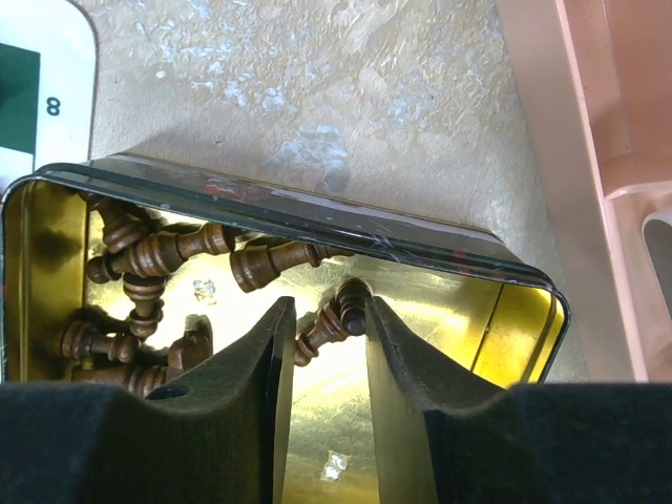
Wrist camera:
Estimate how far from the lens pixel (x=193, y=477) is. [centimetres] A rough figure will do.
~5 cm

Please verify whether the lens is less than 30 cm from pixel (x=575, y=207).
Yes

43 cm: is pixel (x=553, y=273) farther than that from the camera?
No

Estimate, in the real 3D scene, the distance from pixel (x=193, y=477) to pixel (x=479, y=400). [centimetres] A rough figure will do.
~4 cm

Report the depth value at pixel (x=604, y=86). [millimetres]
~158 mm

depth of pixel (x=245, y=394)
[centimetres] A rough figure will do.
~7 cm

